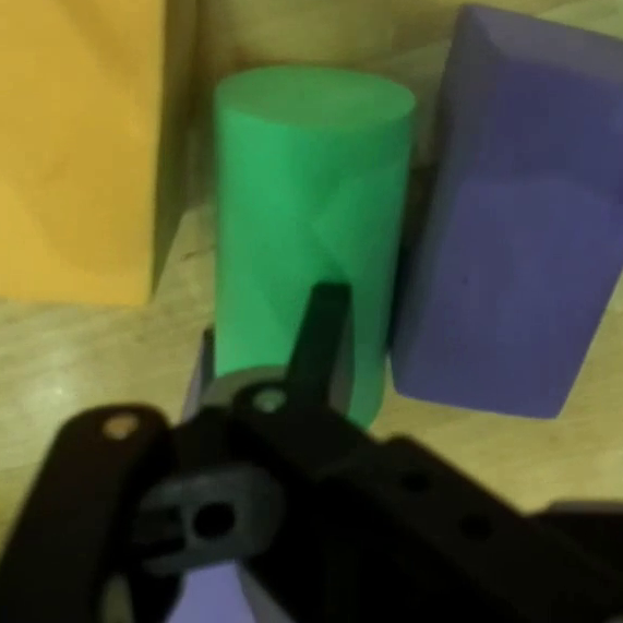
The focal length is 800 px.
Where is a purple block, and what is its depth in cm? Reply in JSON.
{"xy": [536, 220], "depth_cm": 14.2}
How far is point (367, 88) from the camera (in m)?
0.16
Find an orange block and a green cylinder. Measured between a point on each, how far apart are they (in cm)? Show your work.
Orange block: pixel (39, 78), depth ≈ 12.6 cm
Green cylinder: pixel (307, 198), depth ≈ 14.0 cm
Difference across the image ≈ 4.4 cm
Depth difference = 14.0 − 12.6 = 1.4 cm
Straight-line distance = √(difference across the image² + depth difference²) = √(4.4² + 1.4²) = 4.6 cm
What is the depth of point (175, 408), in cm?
20.6
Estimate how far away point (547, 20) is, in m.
0.17
